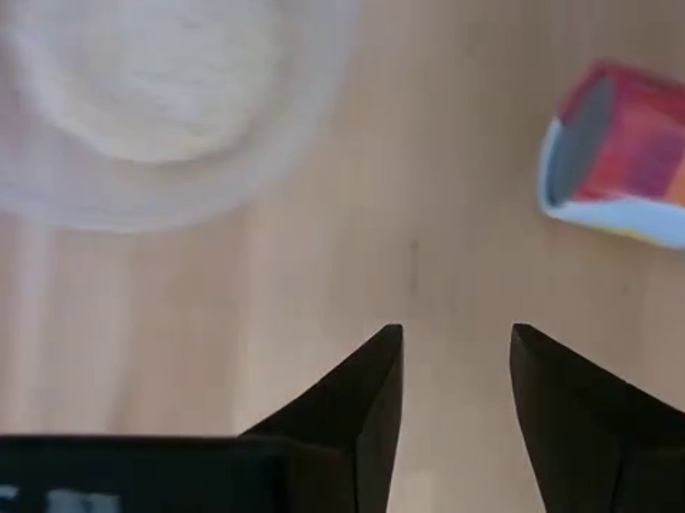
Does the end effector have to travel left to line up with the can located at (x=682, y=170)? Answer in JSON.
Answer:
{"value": false}
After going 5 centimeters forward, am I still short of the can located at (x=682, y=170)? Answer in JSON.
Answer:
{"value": true}
